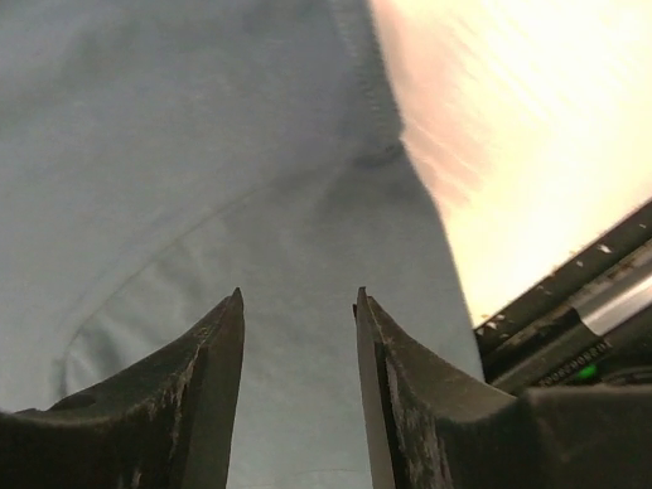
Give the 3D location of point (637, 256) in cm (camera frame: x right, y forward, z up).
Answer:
(11.8, 18.7, -0.5)

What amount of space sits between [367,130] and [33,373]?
205mm

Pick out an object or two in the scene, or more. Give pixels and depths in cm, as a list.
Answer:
- slate shirt (141, 129): 18.0 cm

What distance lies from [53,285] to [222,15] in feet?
0.459

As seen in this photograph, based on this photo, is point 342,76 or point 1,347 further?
point 1,347

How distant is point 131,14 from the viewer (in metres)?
0.163

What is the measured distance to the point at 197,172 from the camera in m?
0.185

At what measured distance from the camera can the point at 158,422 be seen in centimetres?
7.2

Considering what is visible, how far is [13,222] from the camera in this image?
205mm

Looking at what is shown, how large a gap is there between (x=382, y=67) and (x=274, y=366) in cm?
13.5

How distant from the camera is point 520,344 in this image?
209 mm

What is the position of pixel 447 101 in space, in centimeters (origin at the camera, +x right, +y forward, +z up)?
(4.0, 16.4, 4.7)

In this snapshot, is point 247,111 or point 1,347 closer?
point 247,111

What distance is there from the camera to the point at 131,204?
0.638 feet

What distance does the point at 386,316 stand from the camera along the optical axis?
0.126 meters

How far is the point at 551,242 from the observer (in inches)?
7.13

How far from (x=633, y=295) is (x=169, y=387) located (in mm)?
179

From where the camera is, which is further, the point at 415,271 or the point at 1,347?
the point at 1,347
